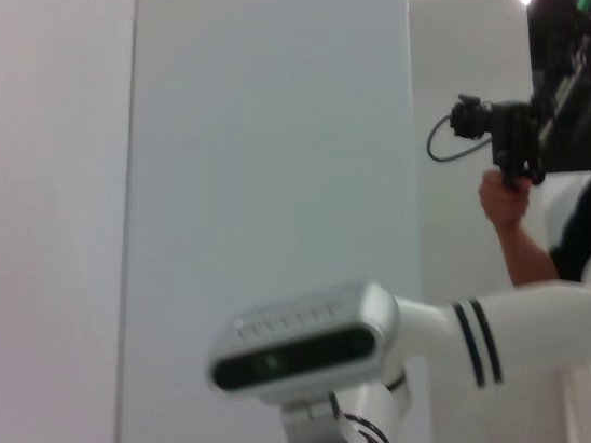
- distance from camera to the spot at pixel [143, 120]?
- Around 0.867 m.
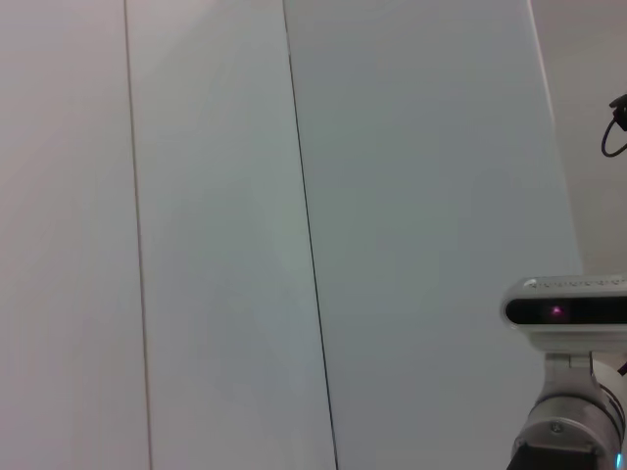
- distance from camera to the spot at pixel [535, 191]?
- Around 0.805 m.
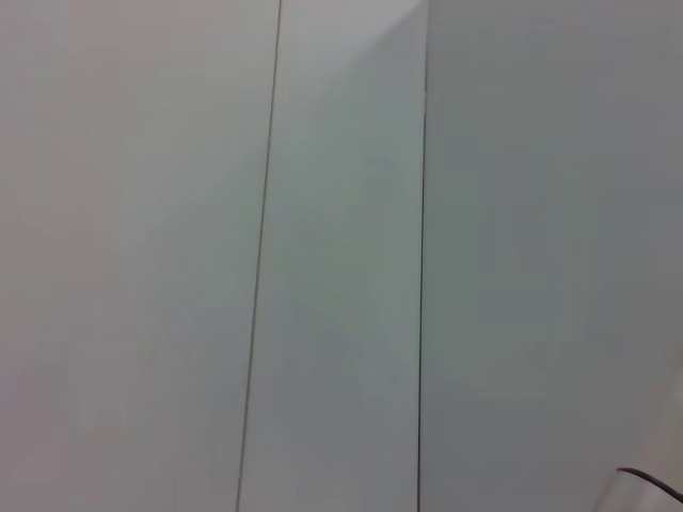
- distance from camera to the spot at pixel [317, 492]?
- Around 0.699 m.
